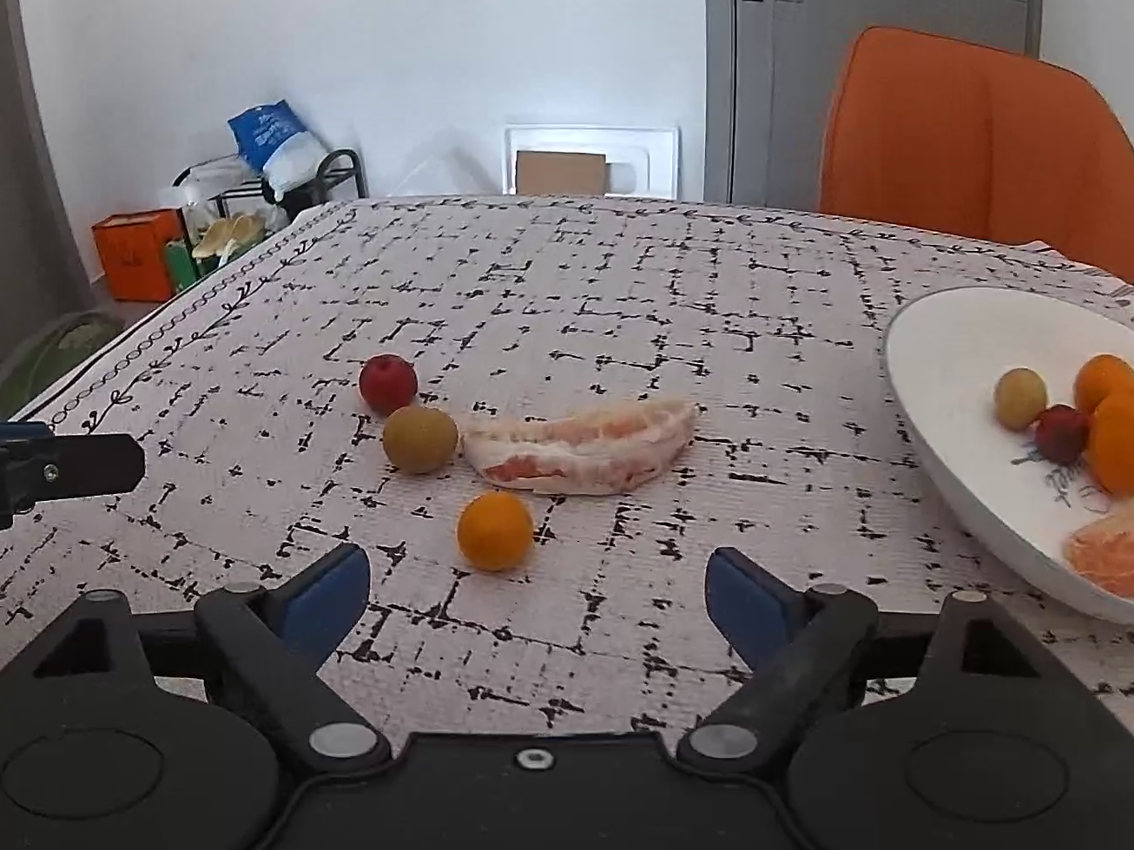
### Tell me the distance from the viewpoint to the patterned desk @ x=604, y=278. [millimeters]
359

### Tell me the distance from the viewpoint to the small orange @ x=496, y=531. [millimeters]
193

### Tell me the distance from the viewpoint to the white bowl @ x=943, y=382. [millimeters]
234

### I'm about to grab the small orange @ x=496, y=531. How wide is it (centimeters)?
2.4

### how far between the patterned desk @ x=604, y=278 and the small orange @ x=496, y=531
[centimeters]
20.4

